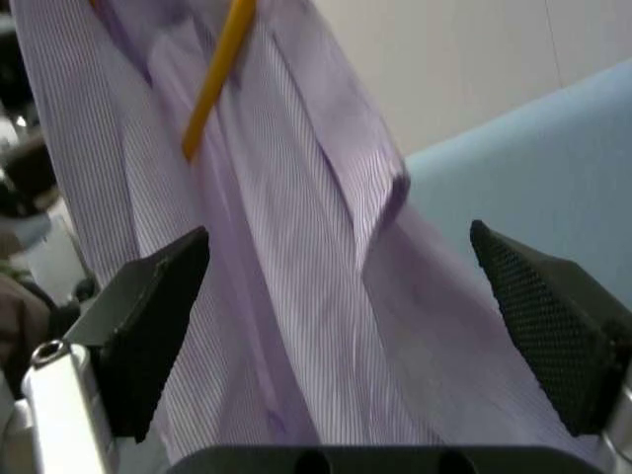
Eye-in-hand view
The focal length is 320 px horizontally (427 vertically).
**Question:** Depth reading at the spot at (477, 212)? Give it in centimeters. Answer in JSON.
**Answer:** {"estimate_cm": 59.3}

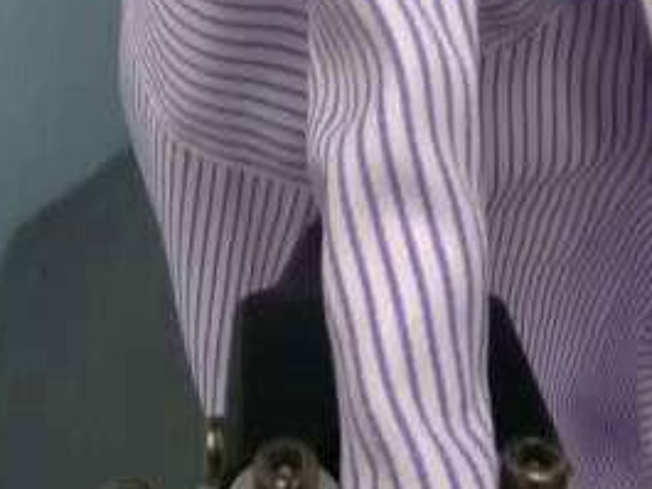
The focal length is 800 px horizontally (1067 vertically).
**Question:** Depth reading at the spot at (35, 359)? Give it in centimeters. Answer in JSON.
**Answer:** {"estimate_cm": 82.4}

